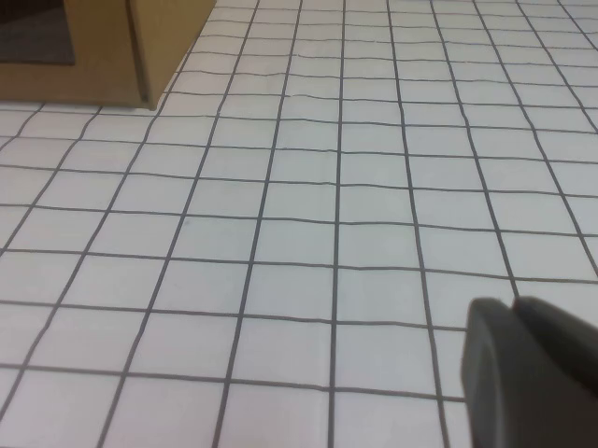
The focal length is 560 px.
is the surface at (46, 227) further away than 240 millimeters from cam
A: Yes B: No
Answer:
A: Yes
Find the real distance, not the image one, between the surface at (217, 381) and the surface at (392, 259).
A: 400 millimeters B: 219 millimeters C: 120 millimeters D: 66 millimeters
Answer:
C: 120 millimeters
Is the surface at (278, 132) or is the surface at (392, 259) the farther one from the camera?
A: the surface at (278, 132) B: the surface at (392, 259)
Answer:
A: the surface at (278, 132)
How far does the surface at (278, 132) sit from the surface at (363, 79)?
A: 108 millimeters B: 205 millimeters
Answer:
A: 108 millimeters
please estimate depth for the surface at (336, 315)
A: 173 millimeters B: 778 millimeters C: 285 millimeters D: 471 millimeters
Answer:
C: 285 millimeters
The surface at (130, 35) to the surface at (336, 315), how far?
A: 254 millimeters B: 132 millimeters
Answer:
A: 254 millimeters
Am I right that the surface at (217, 381) is closer to the camera than the surface at (363, 79), or not?
A: Yes B: No
Answer:
A: Yes
